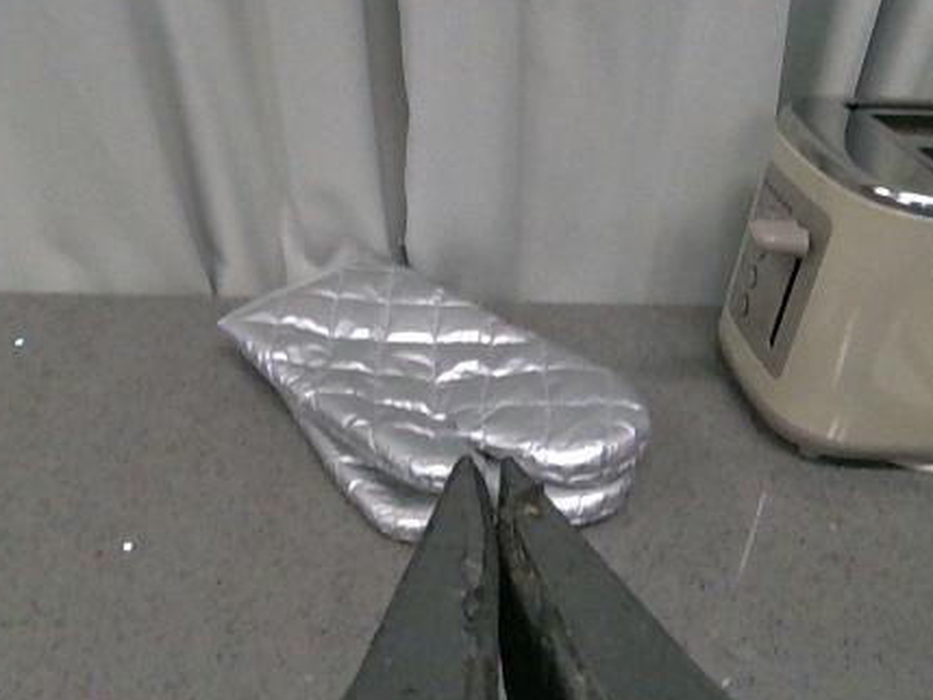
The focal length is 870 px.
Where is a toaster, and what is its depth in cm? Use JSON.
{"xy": [905, 309], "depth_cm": 46.6}
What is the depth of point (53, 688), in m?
0.393
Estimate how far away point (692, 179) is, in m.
0.638
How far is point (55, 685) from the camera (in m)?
0.394
